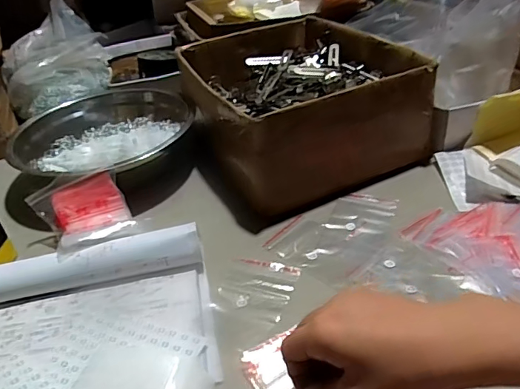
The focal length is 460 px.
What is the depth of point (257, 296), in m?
0.452
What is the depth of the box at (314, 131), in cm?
66.1
